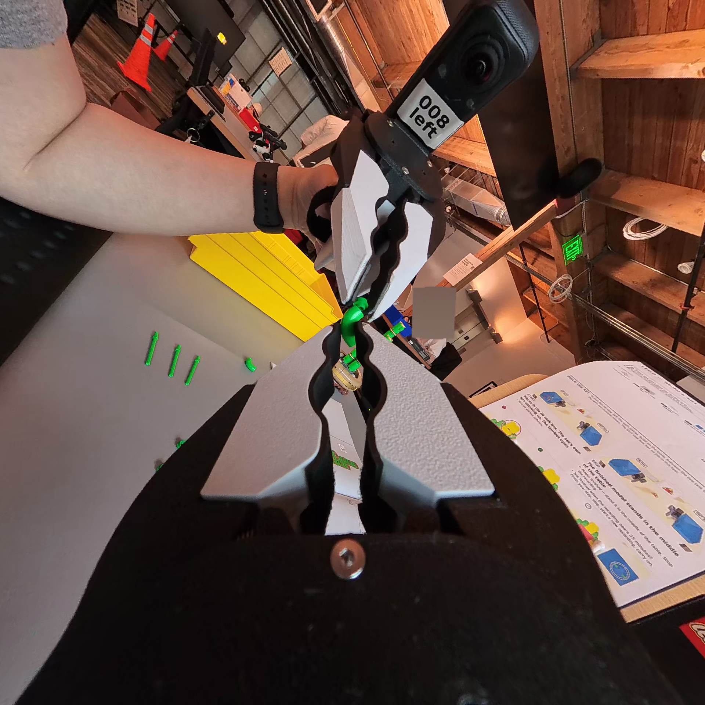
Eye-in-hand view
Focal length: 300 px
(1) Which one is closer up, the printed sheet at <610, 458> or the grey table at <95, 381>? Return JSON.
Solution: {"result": "grey table"}
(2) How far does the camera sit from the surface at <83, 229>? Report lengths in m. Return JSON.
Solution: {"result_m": 0.298}
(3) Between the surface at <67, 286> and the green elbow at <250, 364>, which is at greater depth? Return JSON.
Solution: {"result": "green elbow at <250, 364>"}
